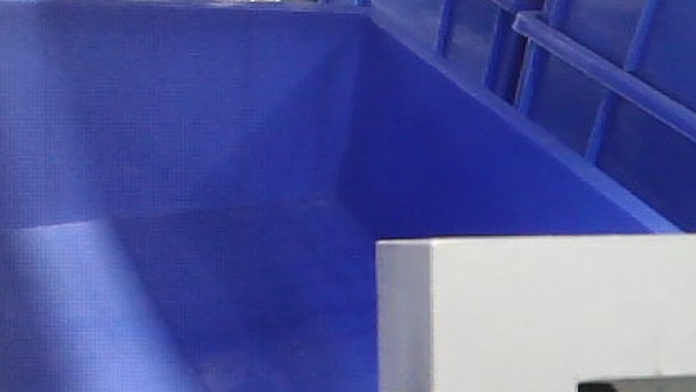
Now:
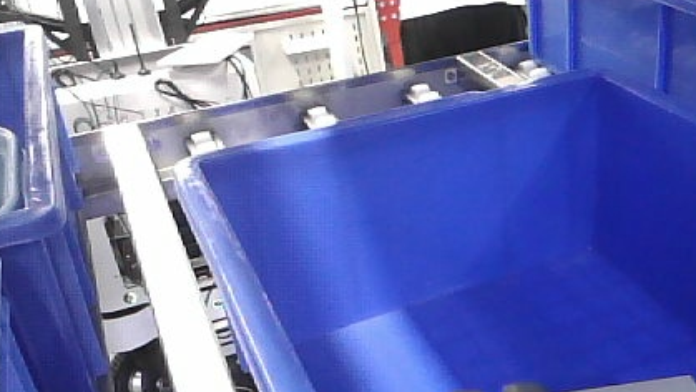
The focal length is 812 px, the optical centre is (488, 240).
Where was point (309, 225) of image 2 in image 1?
[2, 99]
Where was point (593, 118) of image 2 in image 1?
[354, 59]
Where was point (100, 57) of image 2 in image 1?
out of view
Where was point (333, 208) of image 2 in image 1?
[35, 86]
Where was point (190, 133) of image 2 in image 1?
out of view
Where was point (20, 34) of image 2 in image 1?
out of view
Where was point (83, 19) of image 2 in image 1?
out of view
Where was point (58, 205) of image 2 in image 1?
out of view
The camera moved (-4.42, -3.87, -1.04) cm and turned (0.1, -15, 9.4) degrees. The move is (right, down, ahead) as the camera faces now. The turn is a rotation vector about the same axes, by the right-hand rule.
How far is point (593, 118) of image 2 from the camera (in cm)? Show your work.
In image 1: (354, 59)
Lens distortion: small
Corrected for the turn = (354, 59) rotated by (-0.1, 15, -9.4) degrees = (540, 70)
Parallax in x = 540 − 593 = -53 px
Pixels from centre = 540 − 488 = 52 px
Depth = (focal length × move right − pixels from centre × move ahead) ÷ parallax = (812 × (-4.42) − 52 × (-1.04)) ÷ (-53) = (-3589.04 − (-54.08)) ÷ (-53) = -3534.96 ÷ (-53) = 66.7 cm
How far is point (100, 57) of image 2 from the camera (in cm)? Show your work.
In image 1: out of view, so can't triangulate
Depth ≈ 212.1 cm
